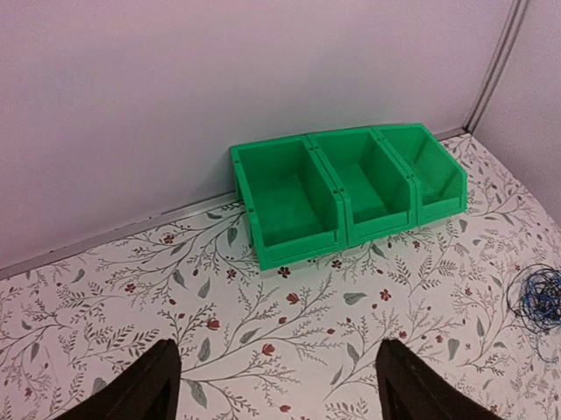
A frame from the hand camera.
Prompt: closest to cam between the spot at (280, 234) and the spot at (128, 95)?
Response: the spot at (128, 95)

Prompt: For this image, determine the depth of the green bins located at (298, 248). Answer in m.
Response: 0.373 m

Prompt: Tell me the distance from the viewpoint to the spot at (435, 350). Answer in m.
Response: 0.324 m

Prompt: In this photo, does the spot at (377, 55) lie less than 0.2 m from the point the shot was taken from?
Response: no

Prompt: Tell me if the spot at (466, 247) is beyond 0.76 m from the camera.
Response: no

